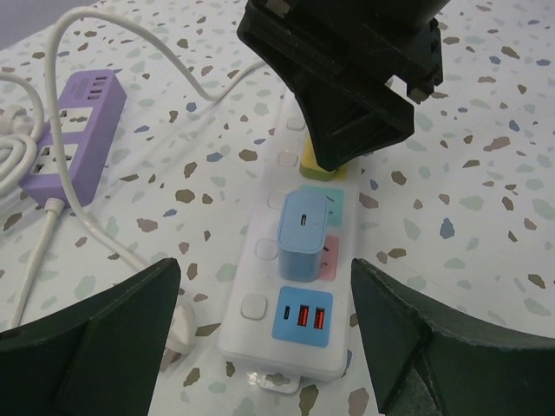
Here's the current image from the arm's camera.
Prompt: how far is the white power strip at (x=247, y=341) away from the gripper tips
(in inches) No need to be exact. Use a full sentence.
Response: The straight-line distance between the gripper tips and the white power strip at (x=247, y=341) is 3 in.

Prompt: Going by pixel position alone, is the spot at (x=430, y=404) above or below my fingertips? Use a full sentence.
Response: In the image, the spot at (x=430, y=404) is below the fingertips.

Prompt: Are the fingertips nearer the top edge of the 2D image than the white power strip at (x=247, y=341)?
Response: Yes.

